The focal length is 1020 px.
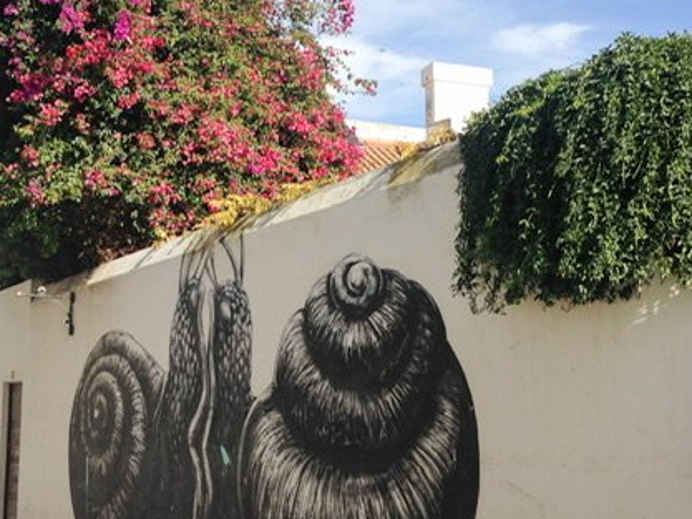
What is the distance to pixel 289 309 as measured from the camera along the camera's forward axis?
8.32 meters

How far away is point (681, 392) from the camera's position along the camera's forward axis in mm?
5158

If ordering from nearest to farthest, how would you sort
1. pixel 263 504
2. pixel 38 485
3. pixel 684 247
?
1. pixel 684 247
2. pixel 263 504
3. pixel 38 485

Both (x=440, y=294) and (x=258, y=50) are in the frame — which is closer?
(x=440, y=294)

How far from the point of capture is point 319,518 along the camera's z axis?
7.72 m

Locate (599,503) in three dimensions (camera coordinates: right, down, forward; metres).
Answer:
(1.35, 1.30, 5.50)

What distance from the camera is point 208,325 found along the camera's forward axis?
31.3 feet

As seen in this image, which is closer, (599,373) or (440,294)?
(599,373)

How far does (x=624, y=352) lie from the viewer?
5.45m

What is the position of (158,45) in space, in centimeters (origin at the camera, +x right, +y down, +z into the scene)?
(-212, -242, 1146)

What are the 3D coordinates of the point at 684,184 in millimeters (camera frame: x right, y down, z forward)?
(1614, -356, 5010)

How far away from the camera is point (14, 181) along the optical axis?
11220mm

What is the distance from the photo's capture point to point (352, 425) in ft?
24.5

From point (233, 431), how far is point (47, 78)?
4.73 m

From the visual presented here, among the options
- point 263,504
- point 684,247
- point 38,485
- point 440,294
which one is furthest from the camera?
point 38,485

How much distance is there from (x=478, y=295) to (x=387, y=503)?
1.70 metres

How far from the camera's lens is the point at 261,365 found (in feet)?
28.3

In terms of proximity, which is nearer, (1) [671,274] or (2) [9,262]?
(1) [671,274]

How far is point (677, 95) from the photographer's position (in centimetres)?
514

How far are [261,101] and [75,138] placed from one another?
2297 millimetres

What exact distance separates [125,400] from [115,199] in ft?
7.53

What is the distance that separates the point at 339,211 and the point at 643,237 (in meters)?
3.19

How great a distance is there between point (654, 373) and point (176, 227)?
24.3 ft
